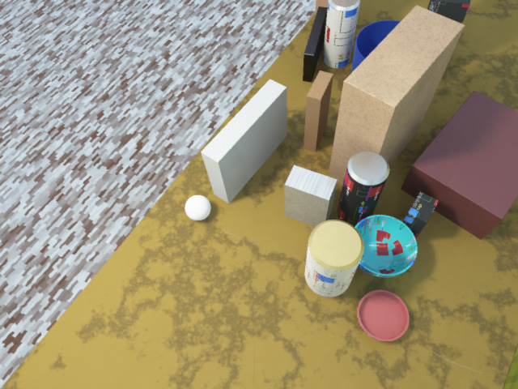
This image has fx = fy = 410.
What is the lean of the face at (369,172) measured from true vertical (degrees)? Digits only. 90
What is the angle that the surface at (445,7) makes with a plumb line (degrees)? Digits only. 0
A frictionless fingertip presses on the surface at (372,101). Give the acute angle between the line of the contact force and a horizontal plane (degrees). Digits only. 1
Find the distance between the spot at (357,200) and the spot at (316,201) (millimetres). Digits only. 55
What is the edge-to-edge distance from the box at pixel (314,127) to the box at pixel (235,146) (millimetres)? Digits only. 37
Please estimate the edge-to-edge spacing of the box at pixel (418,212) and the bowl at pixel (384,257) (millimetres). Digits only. 5
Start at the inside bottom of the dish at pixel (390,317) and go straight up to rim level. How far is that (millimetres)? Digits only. 10
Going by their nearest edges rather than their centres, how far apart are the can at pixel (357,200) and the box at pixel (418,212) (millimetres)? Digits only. 43
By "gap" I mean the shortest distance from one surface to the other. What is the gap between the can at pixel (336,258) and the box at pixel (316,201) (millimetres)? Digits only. 39
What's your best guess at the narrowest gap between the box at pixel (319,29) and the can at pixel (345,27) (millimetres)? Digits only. 8
